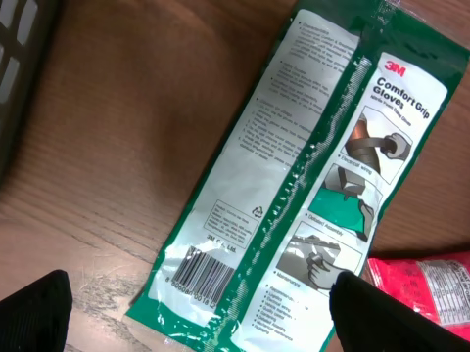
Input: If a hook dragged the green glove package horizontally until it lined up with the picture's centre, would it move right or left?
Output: Left.
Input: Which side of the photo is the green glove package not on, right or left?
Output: Left.
